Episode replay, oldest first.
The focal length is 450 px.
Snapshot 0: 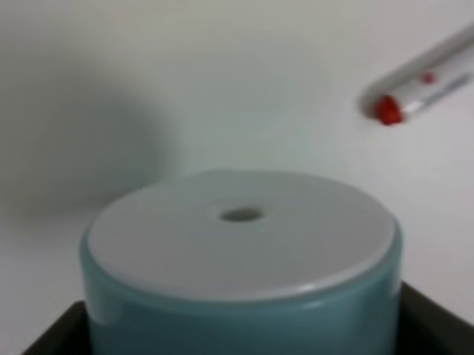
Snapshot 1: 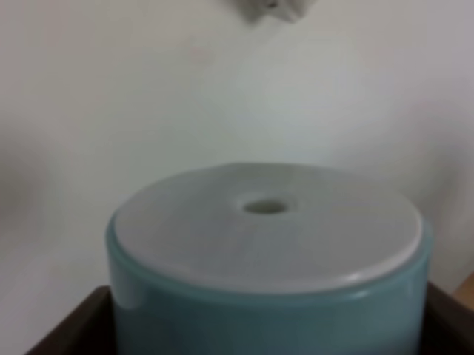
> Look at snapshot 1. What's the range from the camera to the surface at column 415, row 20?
32.3cm
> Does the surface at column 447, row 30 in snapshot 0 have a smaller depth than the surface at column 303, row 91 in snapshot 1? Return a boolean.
True
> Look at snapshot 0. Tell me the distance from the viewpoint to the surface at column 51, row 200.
18.1cm
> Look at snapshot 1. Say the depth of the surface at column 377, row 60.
31.8cm
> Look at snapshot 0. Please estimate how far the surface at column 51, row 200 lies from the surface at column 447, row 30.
17.0cm
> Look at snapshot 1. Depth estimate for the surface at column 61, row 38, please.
24.0cm
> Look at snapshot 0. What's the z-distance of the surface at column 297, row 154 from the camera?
18.9cm
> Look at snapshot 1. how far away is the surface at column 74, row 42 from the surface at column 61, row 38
0.7cm
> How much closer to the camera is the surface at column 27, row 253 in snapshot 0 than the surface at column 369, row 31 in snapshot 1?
12.3cm
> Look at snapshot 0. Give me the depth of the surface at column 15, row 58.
16.2cm
